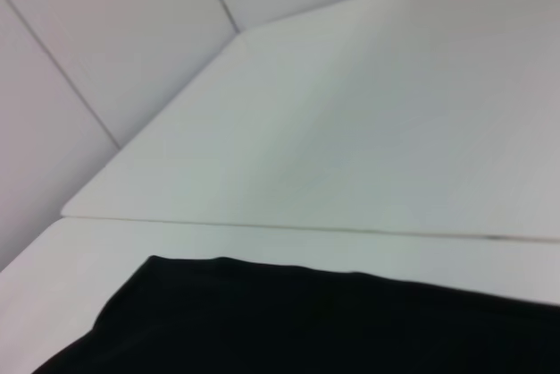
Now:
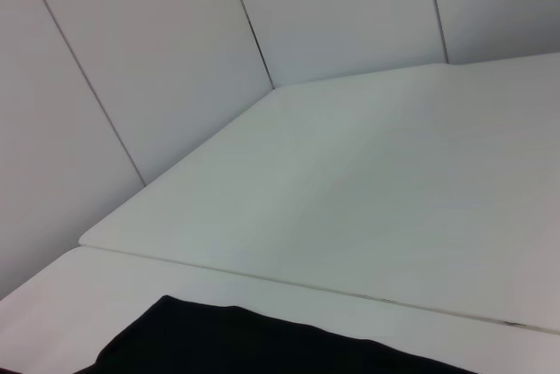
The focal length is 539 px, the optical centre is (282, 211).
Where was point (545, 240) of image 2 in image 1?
[522, 151]
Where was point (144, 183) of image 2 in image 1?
[118, 147]
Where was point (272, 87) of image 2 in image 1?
[237, 31]
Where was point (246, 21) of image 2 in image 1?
out of view
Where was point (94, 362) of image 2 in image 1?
[91, 329]
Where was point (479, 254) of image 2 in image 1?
[458, 174]
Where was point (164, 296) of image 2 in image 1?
[151, 257]
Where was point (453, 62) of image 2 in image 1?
out of view
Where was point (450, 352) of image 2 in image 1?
[436, 273]
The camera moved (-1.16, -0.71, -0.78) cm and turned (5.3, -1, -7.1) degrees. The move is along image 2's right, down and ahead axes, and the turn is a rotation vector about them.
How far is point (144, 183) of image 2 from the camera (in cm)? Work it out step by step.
In image 1: (118, 147)
Lens distortion: small
Corrected for the turn = (118, 147) rotated by (-5.3, 1, 7.1) degrees = (135, 178)
Disparity in x = 135 − 144 = -9 px, too small to triangulate
Estimated depth ≈ 101.3 cm
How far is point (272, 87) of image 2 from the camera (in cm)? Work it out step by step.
In image 1: (237, 31)
Lens distortion: small
Corrected for the turn = (237, 31) rotated by (-5.3, 1, 7.1) degrees = (266, 81)
Disparity in x = 266 − 272 = -6 px, too small to triangulate
Estimated depth ≈ 121.9 cm
